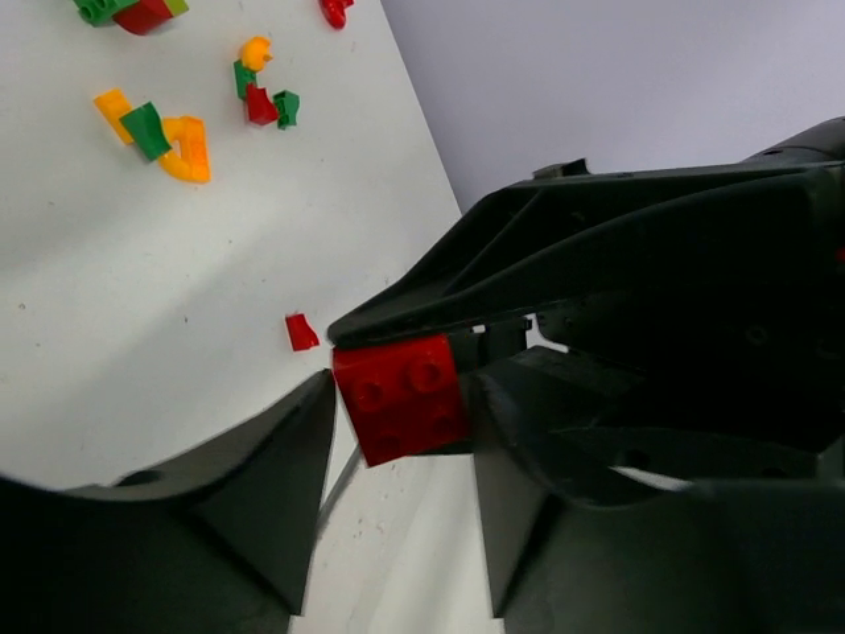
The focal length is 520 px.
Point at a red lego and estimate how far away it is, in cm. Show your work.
Position in the image: (400, 392)
Opposite edges: (347, 409), (457, 379)
Size in pixels = sqrt((457 - 347)^2 + (409 - 379)^2) = 114 px
Real size ≈ 3.0 cm
Depth = focal length * real size / size in pixels = 520 * 3.0 / 114 = 13.7 cm
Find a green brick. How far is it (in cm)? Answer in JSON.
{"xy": [141, 122], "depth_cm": 33.5}
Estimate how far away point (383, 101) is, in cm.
65.7
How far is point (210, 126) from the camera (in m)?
0.411
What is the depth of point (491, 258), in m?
0.147
